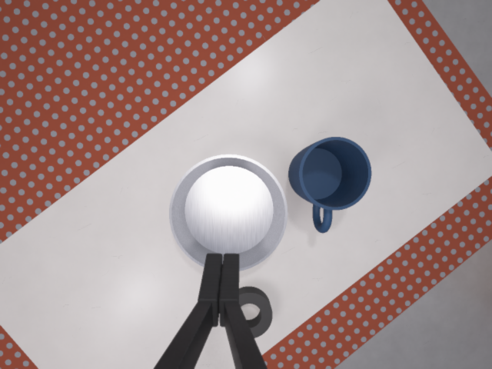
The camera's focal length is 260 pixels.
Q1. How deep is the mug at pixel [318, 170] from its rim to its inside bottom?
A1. About 0.063 meters

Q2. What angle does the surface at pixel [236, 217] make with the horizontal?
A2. About 0 deg

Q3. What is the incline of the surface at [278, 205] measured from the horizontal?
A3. About 70 deg

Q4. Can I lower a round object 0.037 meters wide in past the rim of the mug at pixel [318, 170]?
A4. Yep

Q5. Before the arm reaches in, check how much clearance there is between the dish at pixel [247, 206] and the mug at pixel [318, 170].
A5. About 0.015 meters

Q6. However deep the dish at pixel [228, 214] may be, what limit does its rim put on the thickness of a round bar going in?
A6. About 0.135 meters

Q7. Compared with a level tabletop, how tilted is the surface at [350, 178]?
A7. About 87 deg

